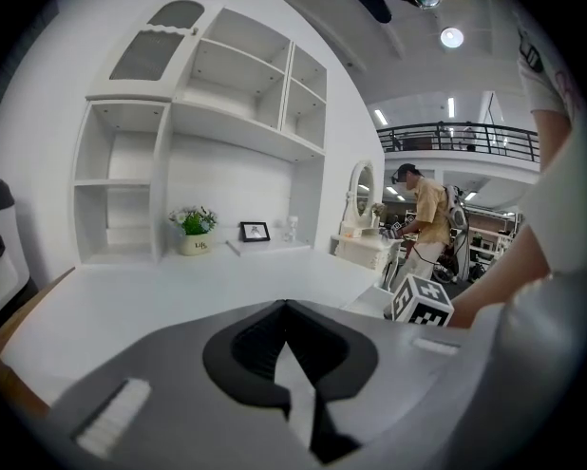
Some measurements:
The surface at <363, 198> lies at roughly 169.8 cm from the camera.
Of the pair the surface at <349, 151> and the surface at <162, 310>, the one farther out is the surface at <349, 151>.
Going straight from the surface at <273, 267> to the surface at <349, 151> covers 136.9 cm.
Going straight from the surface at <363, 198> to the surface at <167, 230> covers 192.1 cm.
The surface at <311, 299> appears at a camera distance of 31.8 cm.
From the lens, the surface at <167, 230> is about 50.4 cm away.
